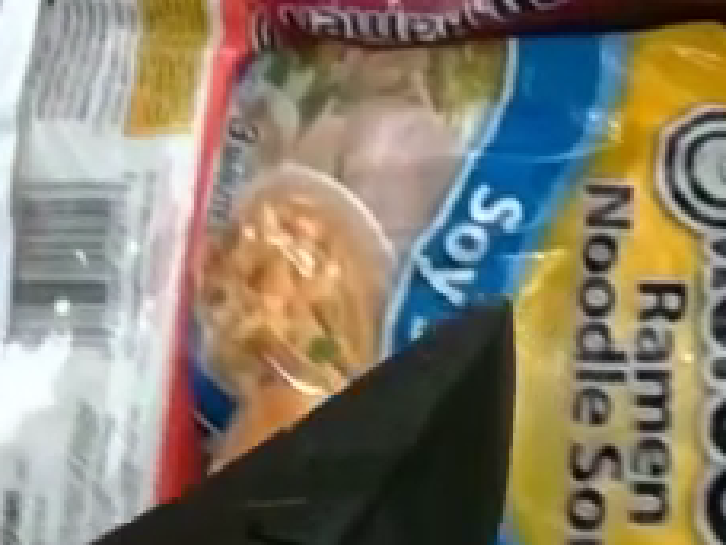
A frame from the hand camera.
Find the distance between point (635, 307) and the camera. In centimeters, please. 16 cm.
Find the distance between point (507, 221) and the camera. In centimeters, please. 17 cm.
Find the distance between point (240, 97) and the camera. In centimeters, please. 20 cm.
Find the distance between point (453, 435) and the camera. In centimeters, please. 8 cm.
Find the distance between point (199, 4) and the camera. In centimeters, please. 21 cm.
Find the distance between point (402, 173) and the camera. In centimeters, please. 18 cm.
